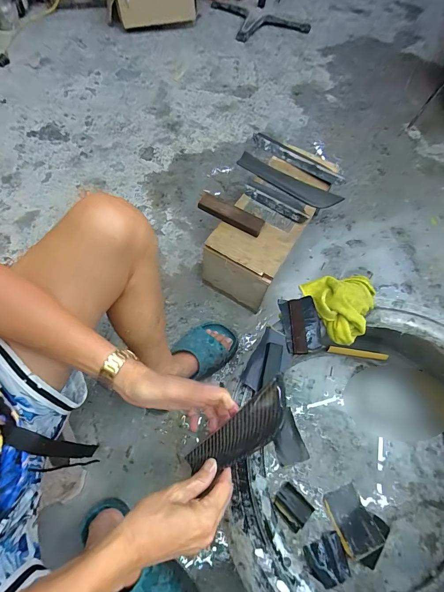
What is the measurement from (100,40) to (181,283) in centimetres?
123.3

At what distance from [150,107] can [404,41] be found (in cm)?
131.9

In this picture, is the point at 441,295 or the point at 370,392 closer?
the point at 370,392

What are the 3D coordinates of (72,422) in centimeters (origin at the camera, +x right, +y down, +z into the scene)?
(-33.5, 28.5, 69.8)

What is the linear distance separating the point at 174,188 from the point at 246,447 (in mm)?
859

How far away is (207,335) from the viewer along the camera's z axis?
75.1 cm

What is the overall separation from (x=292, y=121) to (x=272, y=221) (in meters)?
0.671

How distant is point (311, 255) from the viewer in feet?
3.056

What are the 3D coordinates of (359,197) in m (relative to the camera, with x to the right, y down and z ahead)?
(0.458, -0.329, 1.037)

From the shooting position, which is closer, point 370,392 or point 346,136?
point 370,392

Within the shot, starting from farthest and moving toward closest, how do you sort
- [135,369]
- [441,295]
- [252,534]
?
1. [441,295]
2. [252,534]
3. [135,369]

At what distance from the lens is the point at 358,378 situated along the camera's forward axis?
2.514 feet

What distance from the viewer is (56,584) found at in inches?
10.51

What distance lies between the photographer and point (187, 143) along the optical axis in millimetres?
1115

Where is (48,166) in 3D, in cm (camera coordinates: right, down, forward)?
(-57.0, -42.8, 102.4)

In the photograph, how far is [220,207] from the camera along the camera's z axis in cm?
72.0

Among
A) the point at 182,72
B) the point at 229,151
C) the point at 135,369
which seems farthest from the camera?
the point at 182,72

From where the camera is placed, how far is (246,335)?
80.6cm

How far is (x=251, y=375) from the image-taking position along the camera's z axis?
0.523 m

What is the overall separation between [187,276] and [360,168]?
0.748m

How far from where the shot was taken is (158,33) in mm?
1403

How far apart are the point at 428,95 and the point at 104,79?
3.908 feet

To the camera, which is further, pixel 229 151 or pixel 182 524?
pixel 229 151
